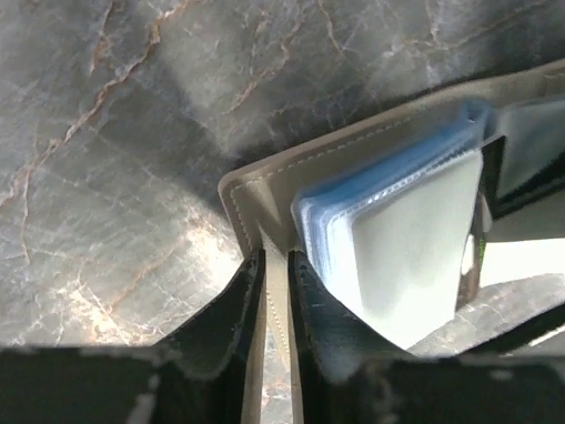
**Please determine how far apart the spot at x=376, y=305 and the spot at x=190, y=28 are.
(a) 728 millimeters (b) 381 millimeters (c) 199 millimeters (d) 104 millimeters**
d

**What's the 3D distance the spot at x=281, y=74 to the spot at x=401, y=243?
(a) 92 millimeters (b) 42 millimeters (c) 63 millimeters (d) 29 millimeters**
c

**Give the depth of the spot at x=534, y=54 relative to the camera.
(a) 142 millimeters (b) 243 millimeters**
a

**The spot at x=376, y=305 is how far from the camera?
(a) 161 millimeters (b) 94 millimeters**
a

